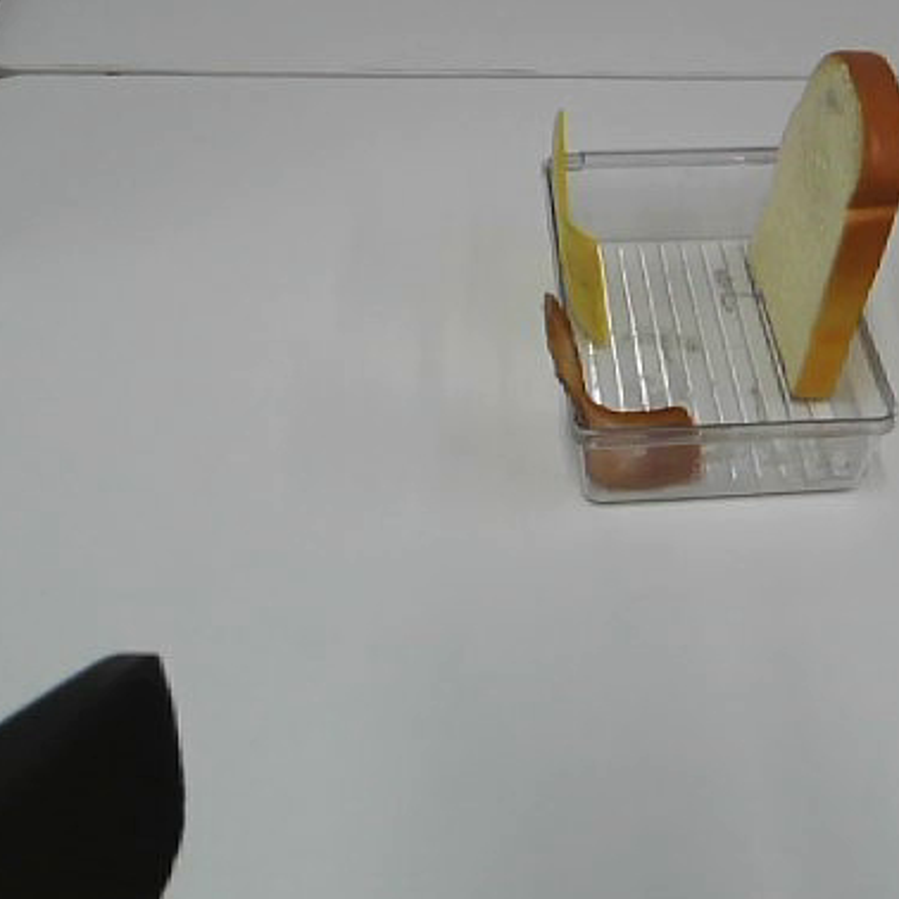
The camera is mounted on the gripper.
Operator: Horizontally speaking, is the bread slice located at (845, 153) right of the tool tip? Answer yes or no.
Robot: yes
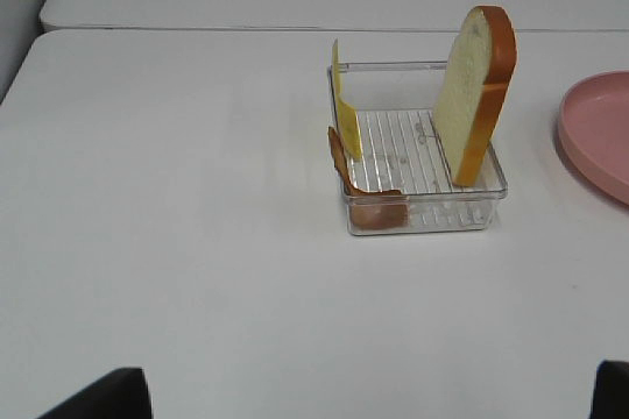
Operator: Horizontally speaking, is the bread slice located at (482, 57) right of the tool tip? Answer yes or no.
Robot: yes
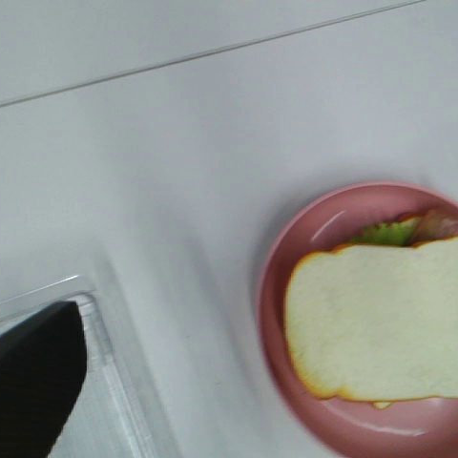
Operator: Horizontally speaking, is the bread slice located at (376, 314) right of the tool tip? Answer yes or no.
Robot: yes
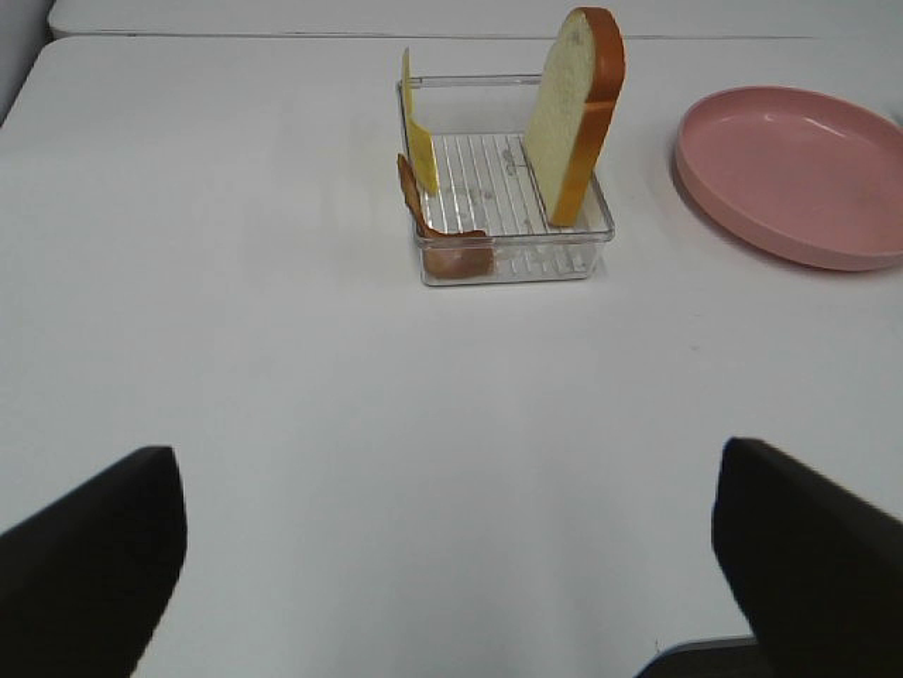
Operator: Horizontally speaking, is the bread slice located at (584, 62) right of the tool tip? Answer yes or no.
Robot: yes
